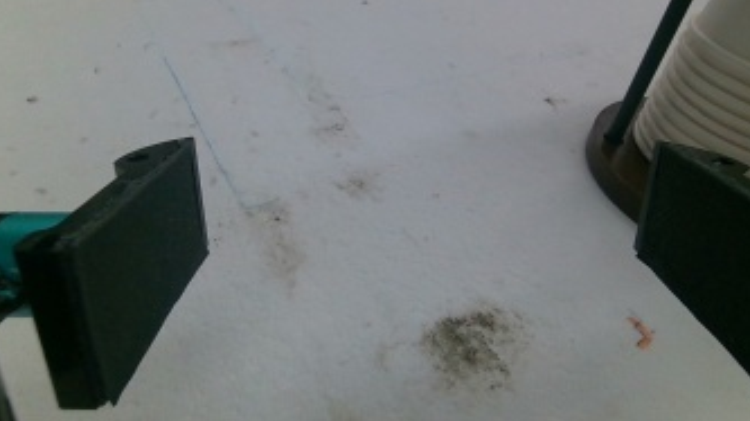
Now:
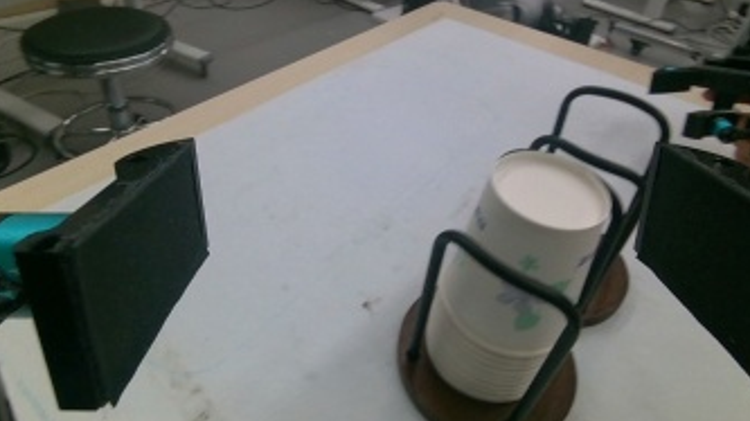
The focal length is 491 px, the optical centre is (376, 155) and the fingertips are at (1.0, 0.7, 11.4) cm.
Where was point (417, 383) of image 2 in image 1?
[616, 164]
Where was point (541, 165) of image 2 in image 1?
out of view
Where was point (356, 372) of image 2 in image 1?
[533, 148]
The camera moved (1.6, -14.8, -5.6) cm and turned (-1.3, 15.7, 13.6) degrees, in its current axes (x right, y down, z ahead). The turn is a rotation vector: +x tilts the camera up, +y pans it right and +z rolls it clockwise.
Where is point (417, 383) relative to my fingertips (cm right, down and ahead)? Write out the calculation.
Match in image 1: (616, 164)
Lens distortion: small
With the camera's turn undone = (616, 164) rotated by (1.3, -15.7, -13.6) degrees = (462, 116)
Shift in y = 116 - 383 = -267 px
Pixels from centre = 116 - 155 = -39 px
Depth = (focal length * move down - pixels from centre * move ahead) / shift = (491 * (-14.8) - (-39) * (-5.6)) / (-267) = (-7266.8 - 218.4) / (-267) = -7485.2 / (-267) = 28.0 cm
Right of the camera: about 2.4 cm
Down from the camera: about 13.2 cm
Offset = (right, down, depth) - fingertips = (2.4, 13.2, 28.0) - (1.0, 0.7, 11.4) = (1.4, 12.5, 16.6) cm
If I closed now, would that point be between the fingertips? no
